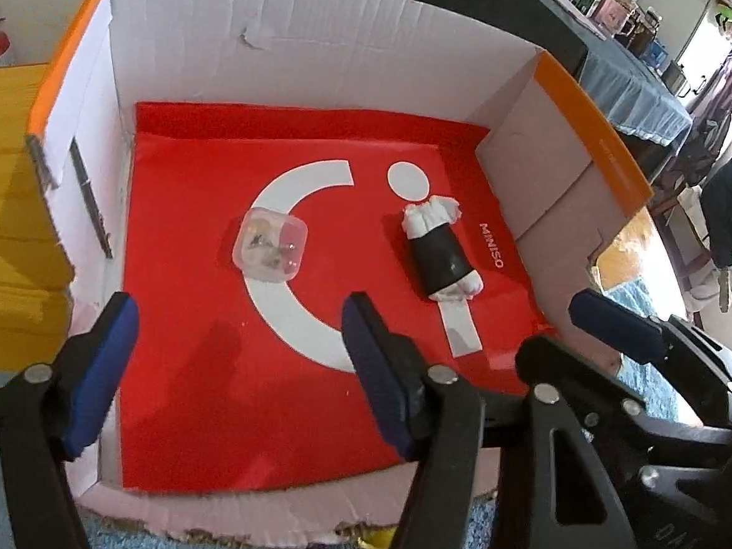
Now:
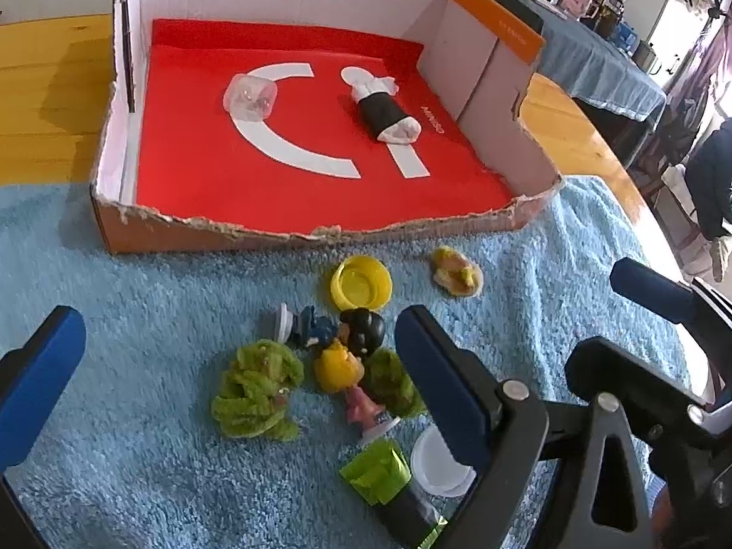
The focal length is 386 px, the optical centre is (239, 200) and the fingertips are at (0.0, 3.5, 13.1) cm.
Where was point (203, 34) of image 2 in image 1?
[206, 122]
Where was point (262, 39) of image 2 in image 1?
[287, 127]
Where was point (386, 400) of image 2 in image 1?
out of view
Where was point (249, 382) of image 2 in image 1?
out of view
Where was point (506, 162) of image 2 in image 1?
[566, 316]
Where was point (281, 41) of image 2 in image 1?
[312, 128]
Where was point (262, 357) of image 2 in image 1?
out of view
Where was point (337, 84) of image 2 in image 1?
[382, 195]
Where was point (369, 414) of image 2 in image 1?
out of view
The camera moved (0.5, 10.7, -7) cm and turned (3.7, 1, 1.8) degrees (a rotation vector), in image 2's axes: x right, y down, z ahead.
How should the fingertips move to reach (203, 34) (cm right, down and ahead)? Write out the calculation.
Match in image 1: (206, 122)
Lens distortion: too large to triangulate
Depth by eye ~ 30.2 cm
Right of the camera ~ -3.0 cm
Down from the camera ~ -13.9 cm
From the fingertips = (right, down, depth) - fingertips = (-3.0, -13.9, 30.2) - (0.0, 3.5, 13.1) = (-3.0, -17.4, 17.1) cm
Is that point where the fingertips would close? no
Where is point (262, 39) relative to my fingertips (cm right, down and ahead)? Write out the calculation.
Match in image 1: (287, 127)
Lens distortion: too large to triangulate
Depth by eye ~ 31.2 cm
Right of the camera ~ 2.0 cm
Down from the camera ~ -13.9 cm
From the fingertips = (right, down, depth) - fingertips = (2.0, -13.9, 31.2) - (0.0, 3.5, 13.1) = (2.0, -17.4, 18.1) cm
Is that point where the fingertips would close? no
